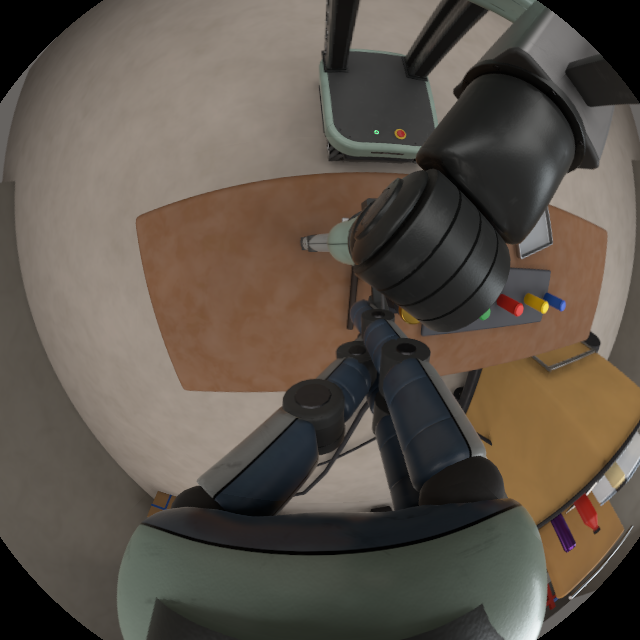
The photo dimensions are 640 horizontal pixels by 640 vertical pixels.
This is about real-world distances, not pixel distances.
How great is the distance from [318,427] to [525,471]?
1.330 m

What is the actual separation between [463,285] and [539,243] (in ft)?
1.673

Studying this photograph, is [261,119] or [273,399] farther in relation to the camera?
[273,399]

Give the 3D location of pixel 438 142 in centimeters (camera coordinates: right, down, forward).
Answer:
(4.7, -7.0, 6.5)

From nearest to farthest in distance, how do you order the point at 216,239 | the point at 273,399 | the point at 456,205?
the point at 456,205 < the point at 216,239 < the point at 273,399

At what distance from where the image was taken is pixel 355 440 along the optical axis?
5.492 ft

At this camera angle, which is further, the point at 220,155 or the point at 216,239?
the point at 220,155

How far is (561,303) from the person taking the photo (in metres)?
0.306

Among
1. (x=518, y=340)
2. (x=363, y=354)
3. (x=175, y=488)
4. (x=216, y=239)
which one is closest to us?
(x=363, y=354)

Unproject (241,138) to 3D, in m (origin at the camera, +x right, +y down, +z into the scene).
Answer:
(-0.393, -0.909, 0.872)

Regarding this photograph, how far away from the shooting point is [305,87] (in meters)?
0.759

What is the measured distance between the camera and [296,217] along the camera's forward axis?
327mm

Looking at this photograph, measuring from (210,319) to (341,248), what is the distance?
0.296 metres

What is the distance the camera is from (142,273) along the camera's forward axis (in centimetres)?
113.2

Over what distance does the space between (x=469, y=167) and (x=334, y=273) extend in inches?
11.88

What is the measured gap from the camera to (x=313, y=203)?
0.319 metres

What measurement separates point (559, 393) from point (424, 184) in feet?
3.833

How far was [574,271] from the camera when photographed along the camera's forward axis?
0.342 metres

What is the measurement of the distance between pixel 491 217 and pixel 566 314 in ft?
2.293

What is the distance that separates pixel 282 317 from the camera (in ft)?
1.282

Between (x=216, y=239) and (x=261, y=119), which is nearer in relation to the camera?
(x=216, y=239)

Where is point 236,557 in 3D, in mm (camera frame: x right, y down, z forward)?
(-12, 33, 19)

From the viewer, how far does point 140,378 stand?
1455 mm
